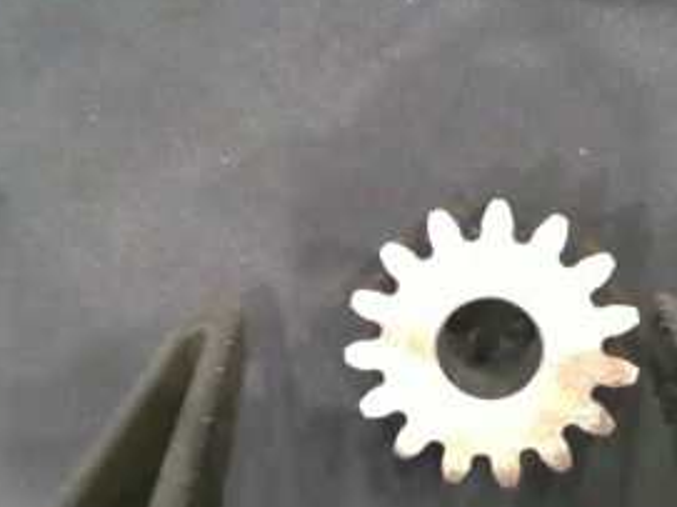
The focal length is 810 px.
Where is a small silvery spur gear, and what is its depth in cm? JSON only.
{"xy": [490, 295], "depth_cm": 11.3}
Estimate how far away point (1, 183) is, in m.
0.147
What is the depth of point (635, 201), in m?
0.131
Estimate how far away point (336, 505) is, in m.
0.151
